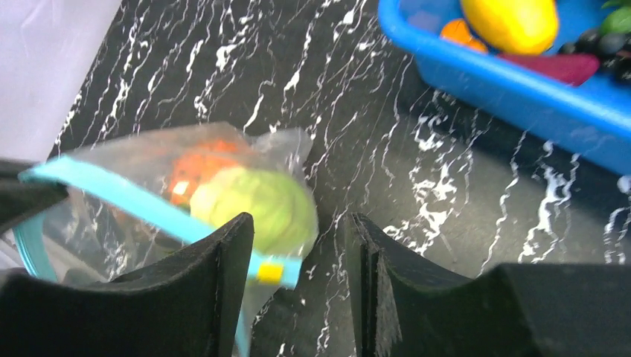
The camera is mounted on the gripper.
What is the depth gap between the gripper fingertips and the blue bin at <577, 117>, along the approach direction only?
0.085 m in the pointing direction.

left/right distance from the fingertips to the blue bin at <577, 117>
Approximately 0.186 m right.

